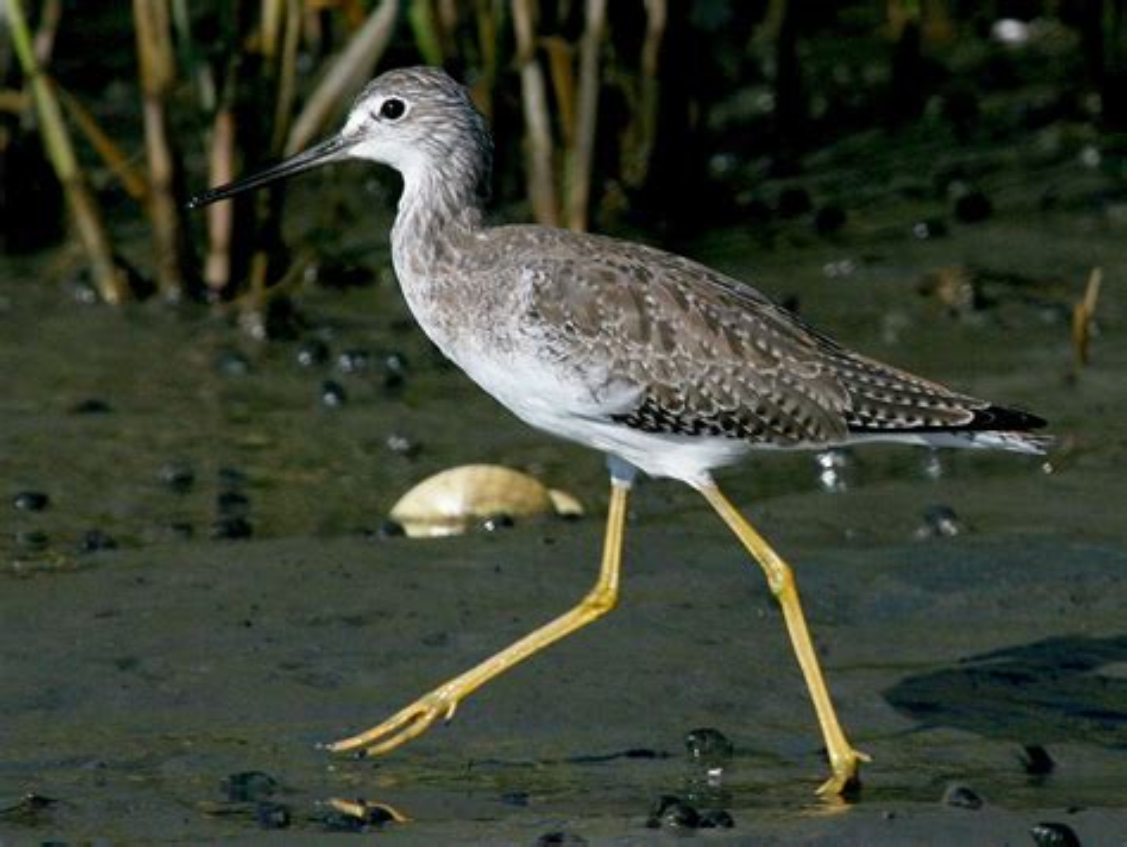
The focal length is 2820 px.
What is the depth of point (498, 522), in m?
10.480
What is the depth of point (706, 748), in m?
8.148
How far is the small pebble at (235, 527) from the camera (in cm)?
1054.7
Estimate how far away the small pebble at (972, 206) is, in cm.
1450.0
